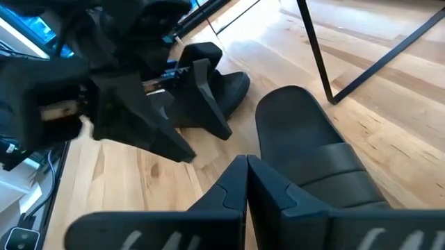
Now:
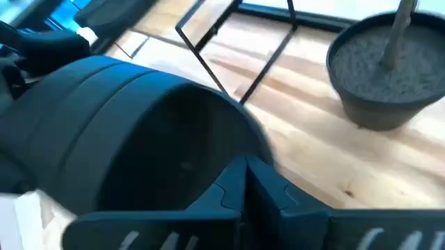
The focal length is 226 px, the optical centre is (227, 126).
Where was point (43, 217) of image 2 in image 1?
[97, 167]
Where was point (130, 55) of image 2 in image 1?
[217, 31]
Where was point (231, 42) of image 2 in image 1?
[343, 22]
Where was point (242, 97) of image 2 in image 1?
[341, 90]
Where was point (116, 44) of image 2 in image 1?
[207, 20]
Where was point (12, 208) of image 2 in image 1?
[81, 152]
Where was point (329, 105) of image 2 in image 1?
out of view
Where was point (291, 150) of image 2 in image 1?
[414, 178]
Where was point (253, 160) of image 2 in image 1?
on the gripper
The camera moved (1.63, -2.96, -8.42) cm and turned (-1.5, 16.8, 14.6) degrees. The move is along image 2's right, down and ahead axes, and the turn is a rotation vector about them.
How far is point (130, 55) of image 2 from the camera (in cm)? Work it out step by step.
Match in image 1: (217, 31)
Lens distortion: small
With the camera's turn undone = (217, 31) rotated by (1.5, -16.8, -14.6) degrees = (120, 31)
Disparity in y = 31 - 55 = -24 px
Pixels from centre = 31 - 126 = -95 px
Depth = (focal length * move down - pixels from centre * move ahead) / disparity = (226 * (-2.96) - (-95) * (-8.42)) / (-24) = (-668.96 - 799.9) / (-24) = -1468.86 / (-24) = 61.2 cm
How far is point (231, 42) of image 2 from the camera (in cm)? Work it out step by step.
Match in image 1: (343, 22)
Lens distortion: small
With the camera's turn undone = (343, 22) rotated by (1.5, -16.8, -14.6) degrees = (242, 7)
Disparity in y = 7 - 42 = -35 px
Pixels from centre = 7 - 126 = -119 px
Depth = (focal length * move down - pixels from centre * move ahead) / disparity = (226 * (-2.96) - (-119) * (-8.42)) / (-35) = (-668.96 - 1001.98) / (-35) = -1670.94 / (-35) = 47.7 cm
